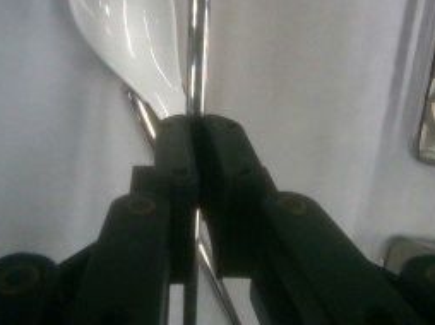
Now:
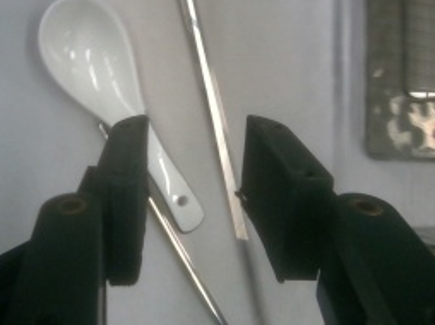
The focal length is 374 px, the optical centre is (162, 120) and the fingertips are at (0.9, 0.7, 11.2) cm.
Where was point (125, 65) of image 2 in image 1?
[166, 29]
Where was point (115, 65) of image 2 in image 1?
[155, 28]
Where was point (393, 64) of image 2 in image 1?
out of view
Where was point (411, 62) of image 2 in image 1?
out of view
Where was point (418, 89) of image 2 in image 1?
out of view
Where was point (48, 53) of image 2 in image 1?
[78, 4]
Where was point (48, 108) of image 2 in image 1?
[73, 68]
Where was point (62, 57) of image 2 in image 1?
[94, 11]
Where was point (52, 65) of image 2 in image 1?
[81, 20]
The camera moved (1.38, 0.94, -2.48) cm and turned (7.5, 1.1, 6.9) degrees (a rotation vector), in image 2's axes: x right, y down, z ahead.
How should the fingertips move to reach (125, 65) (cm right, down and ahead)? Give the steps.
In image 1: (166, 29)
Lens distortion: small
With the camera's turn undone = (166, 29) rotated by (-7.5, -1.1, -6.9) degrees = (151, 80)
Shift in x = 151 - 125 = 26 px
Pixels from centre = 151 - 162 = -11 px
Depth = (focal length * move right - pixels from centre * move ahead) / shift = (374 * 1.38 - (-11) * (-2.48)) / 26 = (516.12 - 27.28) / 26 = 488.84 / 26 = 18.8 cm
Right of the camera = (x - centre x) * depth / focal length = (125 - 162) * 18.8 / 374 = -1.9 cm
Down from the camera = (y - centre y) * depth / focal length = (65 - 120) * 18.8 / 374 = -2.8 cm
From the fingertips = (right, down, depth) - fingertips = (-1.9, -2.8, 18.8) - (0.9, 0.7, 11.2) = (-2.8, -3.5, 7.6) cm
Between the fingers? no
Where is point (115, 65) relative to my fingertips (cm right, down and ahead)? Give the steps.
In image 1: (155, 28)
Lens distortion: small
With the camera's turn undone = (155, 28) rotated by (-7.5, -1.1, -6.9) degrees = (140, 80)
Shift in x = 140 - 115 = 25 px
Pixels from centre = 140 - 162 = -22 px
Depth = (focal length * move right - pixels from centre * move ahead) / shift = (374 * 1.38 - (-22) * (-2.48)) / 25 = (516.12 - 54.56) / 25 = 461.56 / 25 = 18.5 cm
Right of the camera = (x - centre x) * depth / focal length = (115 - 162) * 18.5 / 374 = -2.3 cm
Down from the camera = (y - centre y) * depth / focal length = (65 - 120) * 18.5 / 374 = -2.7 cm
From the fingertips = (right, down, depth) - fingertips = (-2.3, -2.7, 18.5) - (0.9, 0.7, 11.2) = (-3.2, -3.4, 7.3) cm
Between the fingers? no
